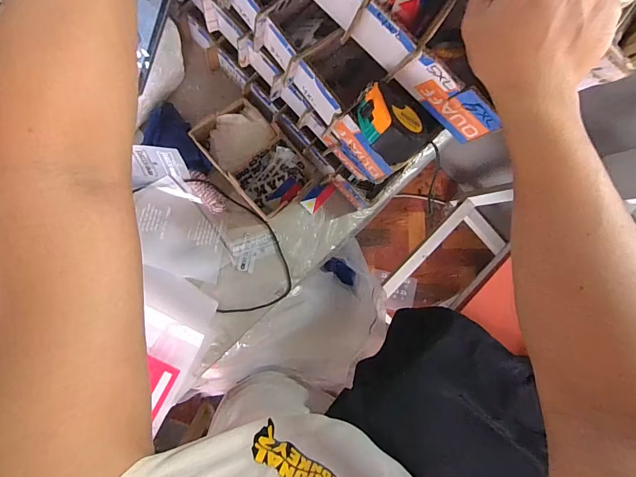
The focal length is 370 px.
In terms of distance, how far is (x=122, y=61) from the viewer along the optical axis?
0.247 m

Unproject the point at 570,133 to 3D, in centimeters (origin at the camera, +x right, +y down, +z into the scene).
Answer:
(17.5, -7.3, 25.5)

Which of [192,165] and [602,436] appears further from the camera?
[192,165]

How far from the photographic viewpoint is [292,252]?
2.086 ft

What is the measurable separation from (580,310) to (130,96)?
32.9cm

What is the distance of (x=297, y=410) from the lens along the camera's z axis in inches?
22.02

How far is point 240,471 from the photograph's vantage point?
0.243 metres

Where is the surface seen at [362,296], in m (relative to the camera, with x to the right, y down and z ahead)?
(0.115, 0.149, 0.948)

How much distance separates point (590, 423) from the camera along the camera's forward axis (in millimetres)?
216

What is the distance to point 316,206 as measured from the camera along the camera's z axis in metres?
0.644

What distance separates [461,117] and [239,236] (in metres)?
0.395

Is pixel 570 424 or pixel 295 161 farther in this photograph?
pixel 295 161

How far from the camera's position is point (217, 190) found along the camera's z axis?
60.5cm

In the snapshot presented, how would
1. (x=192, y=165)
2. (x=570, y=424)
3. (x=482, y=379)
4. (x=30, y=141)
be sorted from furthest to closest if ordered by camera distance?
(x=192, y=165), (x=482, y=379), (x=570, y=424), (x=30, y=141)

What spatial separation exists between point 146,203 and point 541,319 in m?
0.557

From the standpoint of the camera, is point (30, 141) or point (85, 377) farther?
point (30, 141)

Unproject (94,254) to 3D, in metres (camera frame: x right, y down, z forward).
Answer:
(-0.127, 0.009, 0.208)

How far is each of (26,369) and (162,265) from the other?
420mm

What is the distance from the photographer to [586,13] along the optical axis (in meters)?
0.255

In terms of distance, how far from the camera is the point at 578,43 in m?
0.264

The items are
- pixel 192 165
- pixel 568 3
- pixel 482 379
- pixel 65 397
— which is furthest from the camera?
pixel 192 165

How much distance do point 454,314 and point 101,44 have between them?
1.719 feet

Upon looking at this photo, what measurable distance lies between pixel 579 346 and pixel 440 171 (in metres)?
1.329
